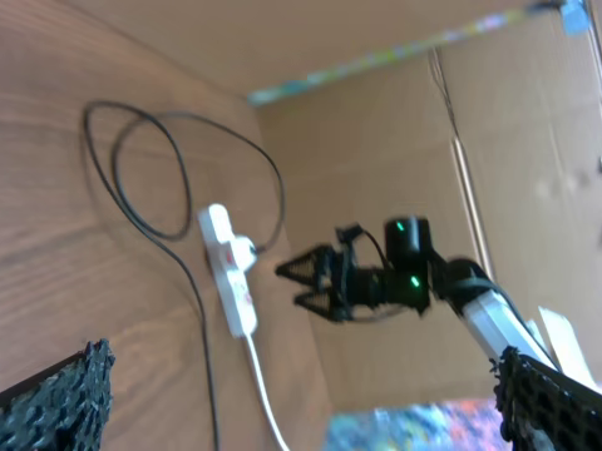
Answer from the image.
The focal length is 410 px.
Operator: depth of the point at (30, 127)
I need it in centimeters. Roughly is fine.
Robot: 38 centimeters
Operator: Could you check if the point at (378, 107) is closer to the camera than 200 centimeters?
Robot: yes
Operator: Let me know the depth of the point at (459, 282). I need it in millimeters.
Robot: 525 millimeters
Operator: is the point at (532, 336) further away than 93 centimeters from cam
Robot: no
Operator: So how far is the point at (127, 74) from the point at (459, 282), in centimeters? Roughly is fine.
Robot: 52 centimeters
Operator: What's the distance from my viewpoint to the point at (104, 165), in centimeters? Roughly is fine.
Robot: 46 centimeters
